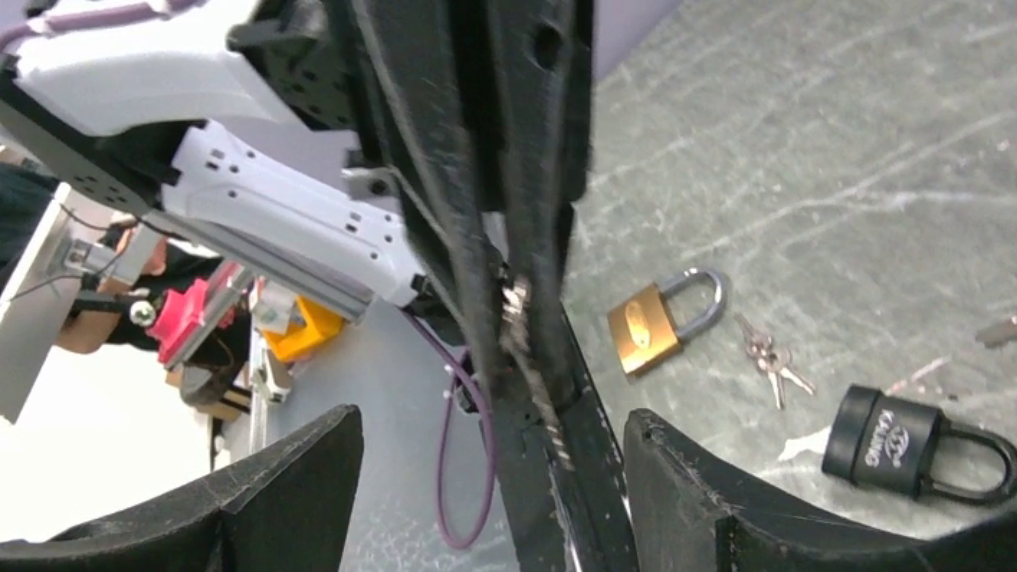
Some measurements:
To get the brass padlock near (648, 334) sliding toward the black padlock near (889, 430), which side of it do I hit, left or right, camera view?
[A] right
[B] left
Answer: B
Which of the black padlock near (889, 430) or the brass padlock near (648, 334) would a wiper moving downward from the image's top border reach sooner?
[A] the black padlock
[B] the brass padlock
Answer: B
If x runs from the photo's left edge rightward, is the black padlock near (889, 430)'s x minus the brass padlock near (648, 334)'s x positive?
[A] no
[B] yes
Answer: B
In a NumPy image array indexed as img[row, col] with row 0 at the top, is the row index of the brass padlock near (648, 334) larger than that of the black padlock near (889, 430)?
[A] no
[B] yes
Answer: A
